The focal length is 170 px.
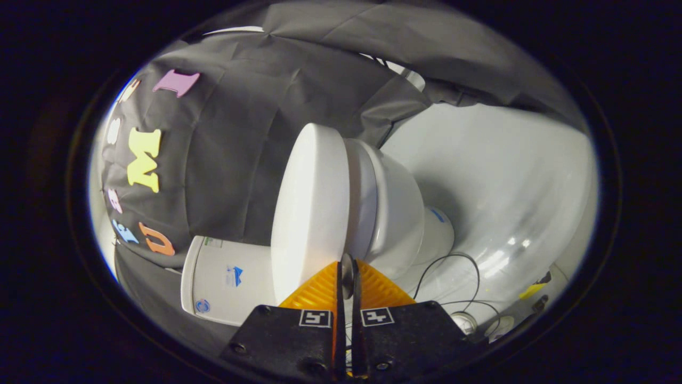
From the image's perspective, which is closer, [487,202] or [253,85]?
[487,202]

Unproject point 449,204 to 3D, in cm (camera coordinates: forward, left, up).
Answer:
(50.9, -35.6, -3.6)

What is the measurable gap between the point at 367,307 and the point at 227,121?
0.991 metres

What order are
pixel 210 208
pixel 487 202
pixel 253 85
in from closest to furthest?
pixel 487 202
pixel 253 85
pixel 210 208

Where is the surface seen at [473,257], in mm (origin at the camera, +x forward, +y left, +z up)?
(367, -381, -215)

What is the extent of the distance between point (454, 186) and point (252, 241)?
1276mm

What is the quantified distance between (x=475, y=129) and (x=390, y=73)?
0.526 meters

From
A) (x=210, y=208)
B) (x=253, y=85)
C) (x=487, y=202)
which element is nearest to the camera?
(x=487, y=202)

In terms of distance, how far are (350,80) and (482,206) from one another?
870 mm

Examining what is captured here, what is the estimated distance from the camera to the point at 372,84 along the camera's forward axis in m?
0.700

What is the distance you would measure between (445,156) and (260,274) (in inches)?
31.91

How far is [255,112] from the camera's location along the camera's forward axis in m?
0.705

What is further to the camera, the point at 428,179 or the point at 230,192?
the point at 230,192

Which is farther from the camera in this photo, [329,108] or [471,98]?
[329,108]

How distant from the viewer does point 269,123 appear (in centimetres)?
77.6

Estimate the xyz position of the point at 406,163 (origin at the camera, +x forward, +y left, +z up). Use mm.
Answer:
(766, -289, 169)

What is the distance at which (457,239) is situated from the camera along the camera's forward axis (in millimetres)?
444

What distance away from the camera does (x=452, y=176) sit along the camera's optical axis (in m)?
0.519

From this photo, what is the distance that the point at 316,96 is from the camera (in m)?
0.777

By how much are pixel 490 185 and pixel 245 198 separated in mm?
1177

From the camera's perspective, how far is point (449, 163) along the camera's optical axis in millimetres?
538

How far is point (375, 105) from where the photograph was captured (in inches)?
32.32

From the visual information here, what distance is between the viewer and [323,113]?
33.77 inches
